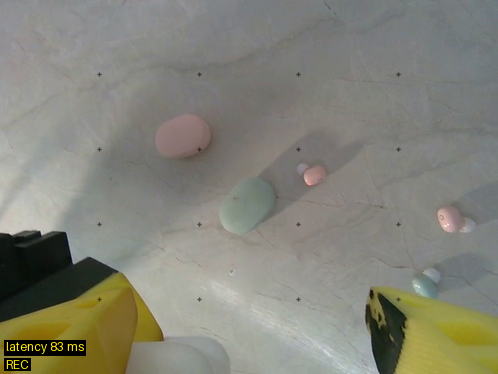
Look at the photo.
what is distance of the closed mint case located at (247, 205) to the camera 29.0 cm from the camera.
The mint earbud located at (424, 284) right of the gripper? yes
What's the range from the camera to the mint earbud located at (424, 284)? That's 25.1 cm.
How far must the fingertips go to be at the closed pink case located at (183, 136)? 25.3 cm away.
